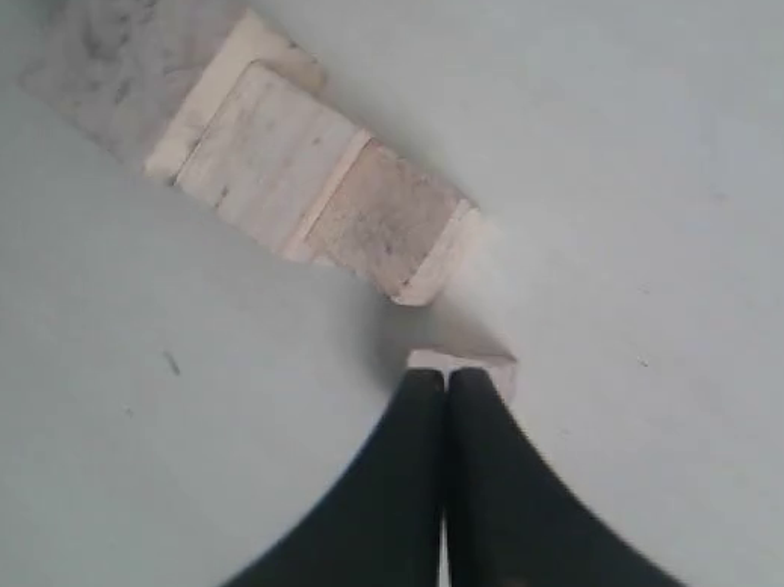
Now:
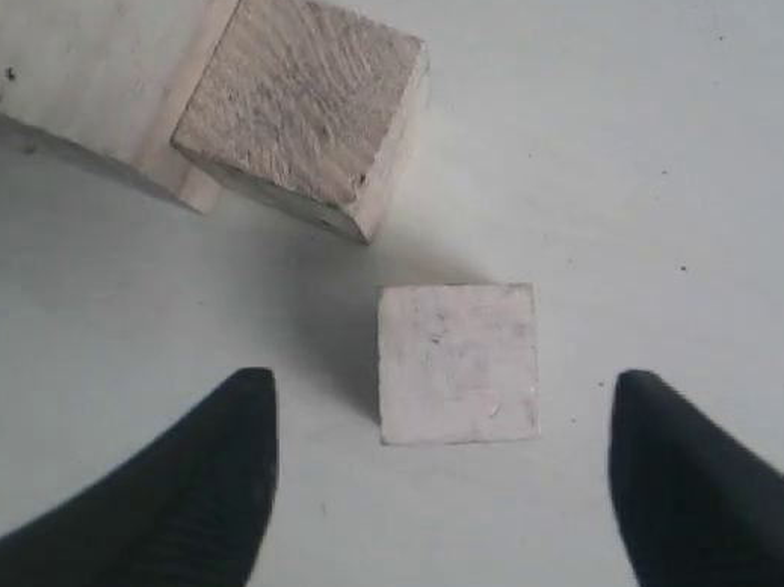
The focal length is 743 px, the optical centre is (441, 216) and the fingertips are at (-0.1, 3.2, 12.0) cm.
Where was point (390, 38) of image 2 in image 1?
[442, 195]
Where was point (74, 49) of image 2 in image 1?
[259, 182]
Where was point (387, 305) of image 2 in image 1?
[411, 360]
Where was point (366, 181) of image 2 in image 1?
[409, 284]
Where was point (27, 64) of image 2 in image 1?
[234, 187]
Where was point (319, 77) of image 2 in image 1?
[394, 213]
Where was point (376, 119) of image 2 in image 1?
[422, 246]
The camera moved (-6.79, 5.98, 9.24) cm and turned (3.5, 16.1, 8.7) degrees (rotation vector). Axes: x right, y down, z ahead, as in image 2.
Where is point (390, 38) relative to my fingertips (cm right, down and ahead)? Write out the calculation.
Same point in image 1: (442, 195)
Lens distortion: small
Without the rotation = (442, 195) rotated by (-3.5, -16.1, -8.7) degrees = (229, 257)
Parallax in y = 257 − 38 = 219 px
Pixels from centre = 257 − 216 = 41 px
Depth = (focal length × move down − pixels from centre × move ahead) / parallax = (743 × 5.98 − 41 × 9.24) / 219 = (4443.14 − 378.84) / 219 = 4064.3 / 219 = 18.6 cm
Right of the camera = (x − centre x) × depth / focal length = (390 − 441) × 18.6 / 743 = -1.3 cm
Down from the camera = (y − centre y) × depth / focal length = (38 − 216) × 18.6 / 743 = -4.5 cm
From the fingertips = (right, down, depth) − fingertips = (-1.3, -4.5, 18.6) − (-0.1, 3.2, 12.0) = (-1.2, -7.7, 6.6) cm
Between the fingers? no
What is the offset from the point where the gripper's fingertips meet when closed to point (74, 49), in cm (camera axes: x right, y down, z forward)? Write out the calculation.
Same point in image 1: (259, 182)
Lens distortion: small
Without the rotation = (259, 182) rotated by (-3.5, -16.1, -8.7) degrees = (15, 275)
Parallax in y = 275 − 49 = 226 px
Pixels from centre = 275 − 216 = 59 px
Depth = (focal length × move down − pixels from centre × move ahead) / parallax = (743 × 5.98 − 59 × 9.24) / 226 = (4443.14 − 545.16) / 226 = 3897.98 / 226 = 17.2 cm
Right of the camera = (x − centre x) × depth / focal length = (74 − 441) × 17.2 / 743 = -8.5 cm
Down from the camera = (y − centre y) × depth / focal length = (49 − 216) × 17.2 / 743 = -3.9 cm
From the fingertips = (right, down, depth) − fingertips = (-8.5, -3.9, 17.2) − (-0.1, 3.2, 12.0) = (-8.4, -7.1, 5.2) cm
Between the fingers? no
